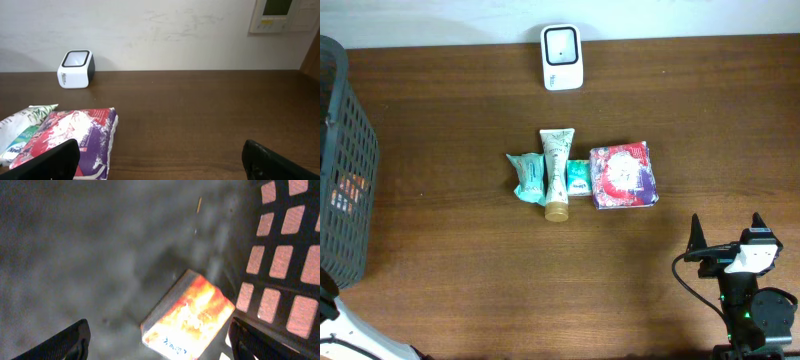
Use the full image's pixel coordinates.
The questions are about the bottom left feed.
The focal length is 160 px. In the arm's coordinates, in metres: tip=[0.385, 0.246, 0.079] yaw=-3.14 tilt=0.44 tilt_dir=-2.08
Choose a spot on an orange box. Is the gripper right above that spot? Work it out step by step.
Orange box: pixel (192, 315)
Where the gripper would land: (145, 301)
Offset right in the picture ≈ 0.038 m
Offset up in the picture ≈ -0.007 m
Picture right, in the arm's axes = (cos(yaw), sin(yaw)) = (cos(-3.14), sin(-3.14)) = (-1.000, -0.002)
Picture up, in the arm's axes = (-sin(yaw), cos(yaw)) = (0.002, -1.000)
Move = offset right × picture right + offset up × picture up = 0.038 × (-1.000, -0.002) + (-0.007) × (0.002, -1.000) = (-0.038, 0.007) m
Target = tip + move = (0.385, 0.246) + (-0.038, 0.007) = (0.347, 0.253) m
Length of the move = √((-0.038)² + 0.007²) = 0.039 m
Lined up (within 0.02 m)? 0.039 ≥ 0.02, so no
